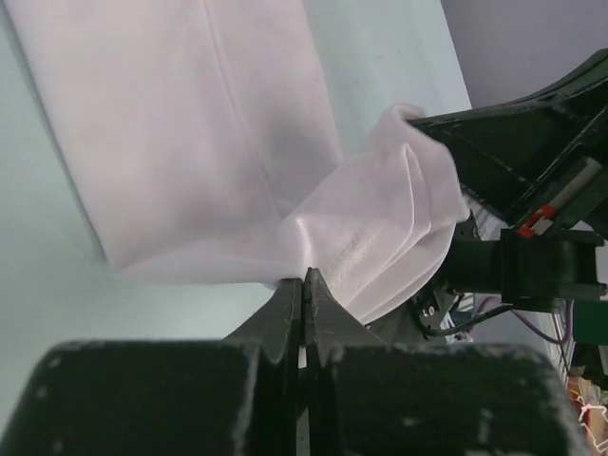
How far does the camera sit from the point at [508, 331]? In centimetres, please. It's about 61.5 centimetres away.
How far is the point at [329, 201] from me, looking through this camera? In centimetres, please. That's 16.8 centimetres.
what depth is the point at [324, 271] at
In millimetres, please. Its depth is about 157 millimetres.
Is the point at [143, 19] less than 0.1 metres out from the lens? No
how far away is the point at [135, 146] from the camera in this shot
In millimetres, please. The depth is 211 millimetres.
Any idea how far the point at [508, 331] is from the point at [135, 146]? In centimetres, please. Approximately 63.1 centimetres.
